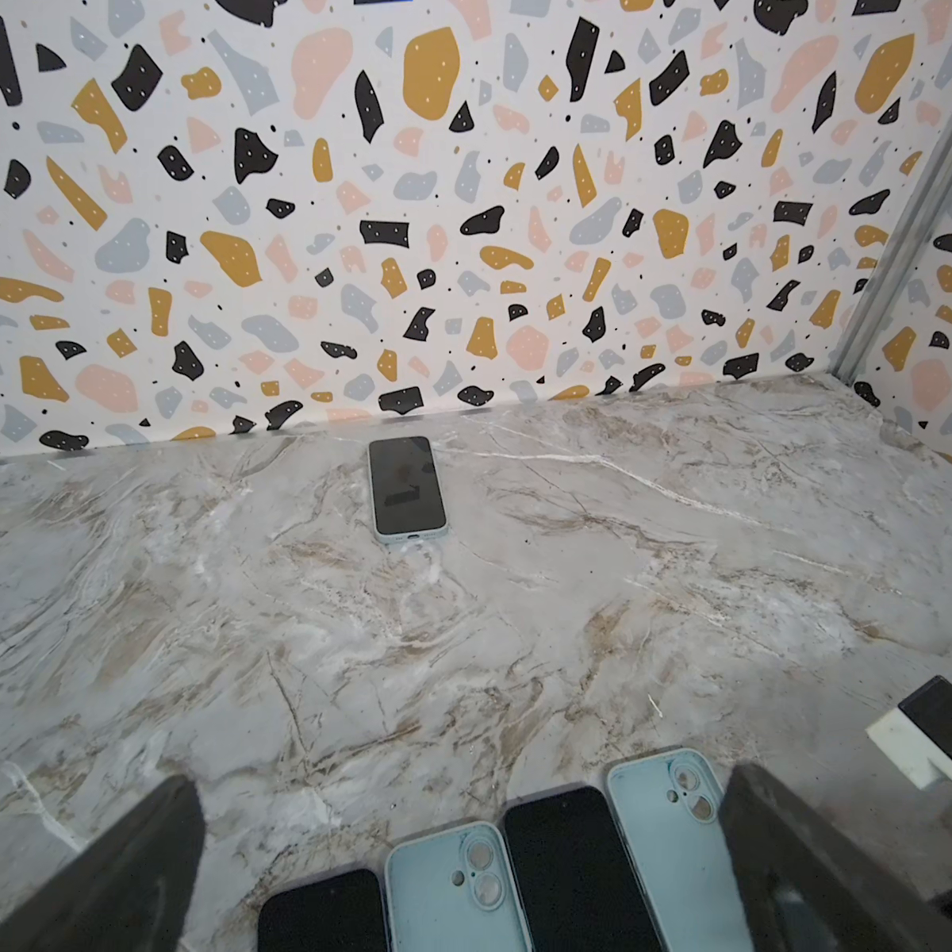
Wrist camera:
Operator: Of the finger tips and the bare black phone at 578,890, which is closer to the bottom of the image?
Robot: the bare black phone at 578,890
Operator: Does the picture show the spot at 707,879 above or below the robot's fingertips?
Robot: below
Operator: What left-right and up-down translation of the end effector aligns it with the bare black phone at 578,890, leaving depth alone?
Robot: 7.3 centimeters to the right; 24.7 centimeters down
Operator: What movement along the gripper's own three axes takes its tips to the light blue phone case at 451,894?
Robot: 0.3 centimeters to the left; 24.7 centimeters down; 12.4 centimeters forward
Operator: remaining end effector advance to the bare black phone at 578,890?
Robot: 12.5 centimeters
